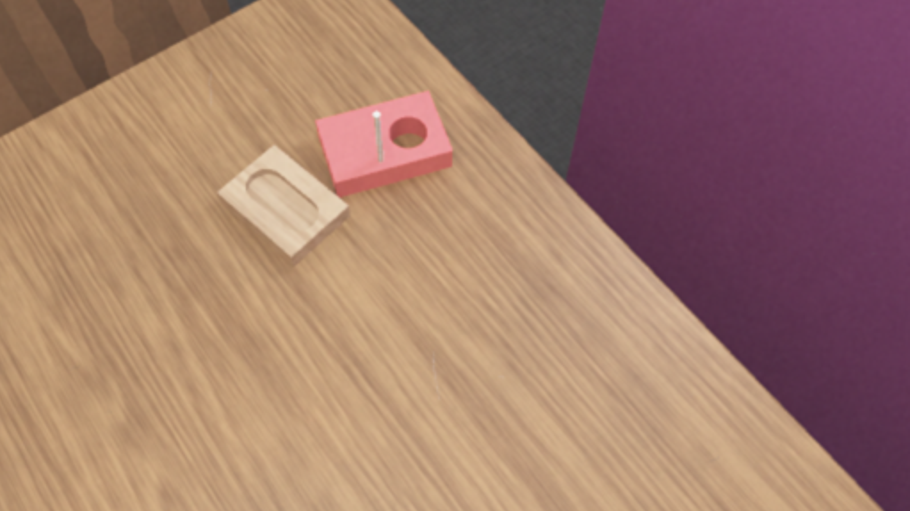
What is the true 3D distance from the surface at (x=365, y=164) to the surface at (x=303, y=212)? 5.2 cm
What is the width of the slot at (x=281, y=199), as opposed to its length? 2.6 cm
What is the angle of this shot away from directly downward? 28 degrees
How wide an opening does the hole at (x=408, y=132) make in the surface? 2.6 cm
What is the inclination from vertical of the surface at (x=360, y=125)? 90 degrees
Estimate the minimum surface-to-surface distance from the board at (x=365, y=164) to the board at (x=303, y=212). 0.4 cm
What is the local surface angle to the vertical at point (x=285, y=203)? 90 degrees
